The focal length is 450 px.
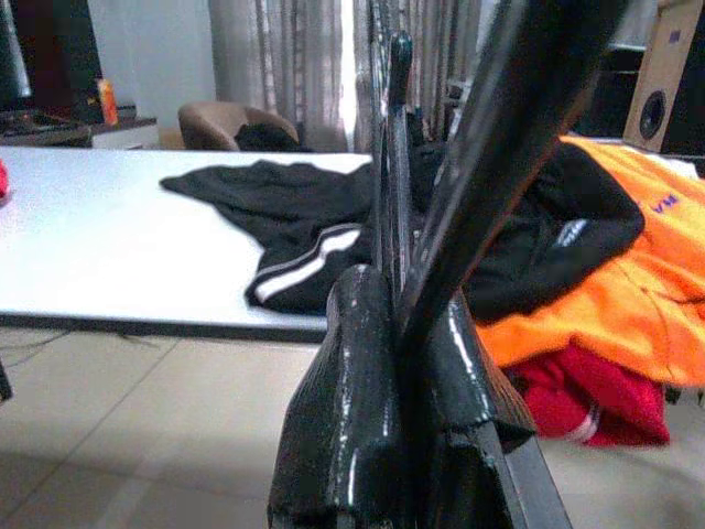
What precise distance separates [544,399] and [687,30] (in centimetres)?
115.3

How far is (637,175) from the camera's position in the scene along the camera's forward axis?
16.84 inches

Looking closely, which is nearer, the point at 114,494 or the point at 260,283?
the point at 260,283

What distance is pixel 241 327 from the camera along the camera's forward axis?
0.316 metres

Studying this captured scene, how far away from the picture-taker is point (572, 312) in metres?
0.286

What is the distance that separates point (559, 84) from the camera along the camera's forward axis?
68mm

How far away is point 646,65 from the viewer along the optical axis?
1.176 metres

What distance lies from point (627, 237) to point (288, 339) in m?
0.261

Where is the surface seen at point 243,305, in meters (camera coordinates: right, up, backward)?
(-0.087, -0.032, -0.345)

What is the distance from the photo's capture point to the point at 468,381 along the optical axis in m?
0.062

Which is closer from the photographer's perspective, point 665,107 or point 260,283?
point 260,283

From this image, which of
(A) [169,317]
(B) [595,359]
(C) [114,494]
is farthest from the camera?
(C) [114,494]

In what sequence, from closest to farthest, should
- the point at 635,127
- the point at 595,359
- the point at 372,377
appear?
the point at 372,377
the point at 595,359
the point at 635,127

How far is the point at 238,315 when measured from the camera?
0.330 meters

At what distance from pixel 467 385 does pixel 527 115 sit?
0.043m

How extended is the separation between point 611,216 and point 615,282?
0.231 ft

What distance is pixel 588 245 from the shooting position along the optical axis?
0.325 m

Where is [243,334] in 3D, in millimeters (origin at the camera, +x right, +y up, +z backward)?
(-80, -50, -315)

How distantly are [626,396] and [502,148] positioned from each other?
0.774 ft

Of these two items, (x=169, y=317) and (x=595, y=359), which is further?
(x=169, y=317)

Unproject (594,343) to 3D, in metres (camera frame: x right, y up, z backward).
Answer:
(0.139, -0.046, -0.260)

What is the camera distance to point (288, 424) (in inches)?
2.65

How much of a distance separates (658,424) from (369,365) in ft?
0.841
